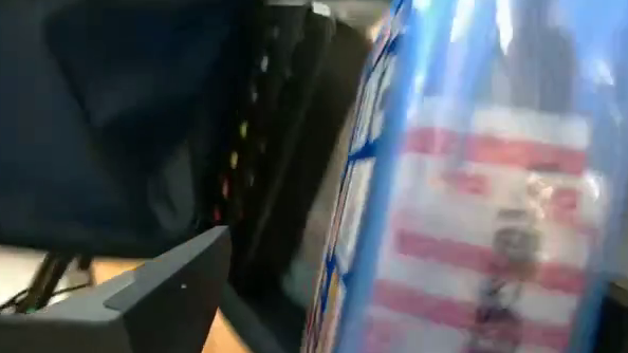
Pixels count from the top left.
### I want to know how far the spot at x=183, y=152 is from the camera. A rough figure will do.
24 centimeters

### Estimate the distance between the camera and the spot at x=52, y=54. A rough figure will do.
19 centimeters

### Is the spot at x=433, y=193 further back in the scene than the spot at x=8, y=36?
No

### distance the spot at x=148, y=56 and the spot at x=433, y=193
A rough figure will do.
21 centimeters

### does the camera sit more than 50 centimeters from the spot at x=151, y=29
No

### So how far away from us is the spot at x=148, y=56 in this picture? A rough figure will do.
21 centimeters

### does the spot at x=192, y=135 sit further than 13 centimeters away from the lens
Yes

